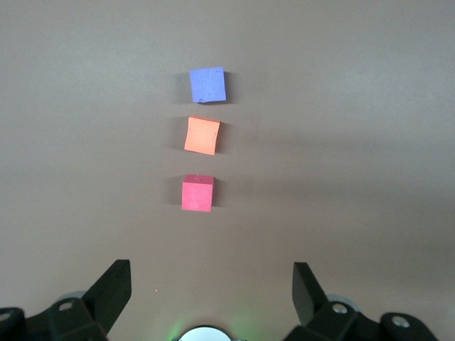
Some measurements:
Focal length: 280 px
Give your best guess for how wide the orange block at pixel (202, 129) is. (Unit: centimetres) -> 5.5
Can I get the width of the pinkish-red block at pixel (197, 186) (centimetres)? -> 6.0
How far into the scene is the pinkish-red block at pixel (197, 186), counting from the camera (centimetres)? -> 55.5
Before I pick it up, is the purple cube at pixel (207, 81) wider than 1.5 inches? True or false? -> True
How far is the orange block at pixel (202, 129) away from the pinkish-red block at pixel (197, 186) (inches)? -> 4.5
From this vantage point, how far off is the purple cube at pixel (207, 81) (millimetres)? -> 506
